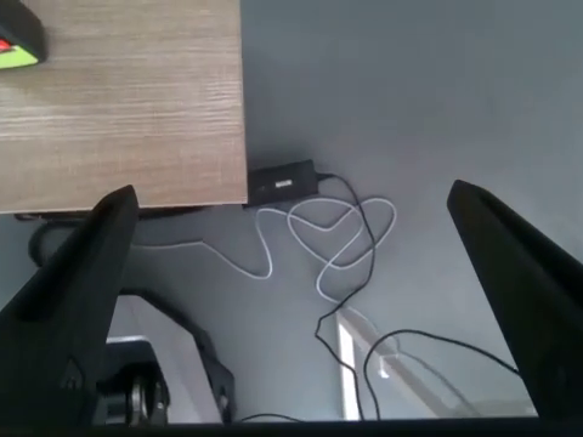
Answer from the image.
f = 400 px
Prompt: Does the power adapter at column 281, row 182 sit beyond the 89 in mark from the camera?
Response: No

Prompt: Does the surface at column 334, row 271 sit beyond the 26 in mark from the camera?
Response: Yes

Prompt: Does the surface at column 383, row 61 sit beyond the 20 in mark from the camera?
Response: Yes

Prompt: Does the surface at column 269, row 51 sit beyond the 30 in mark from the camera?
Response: Yes

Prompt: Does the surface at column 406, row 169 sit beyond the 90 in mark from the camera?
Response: No

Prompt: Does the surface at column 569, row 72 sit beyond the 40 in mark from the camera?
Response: Yes

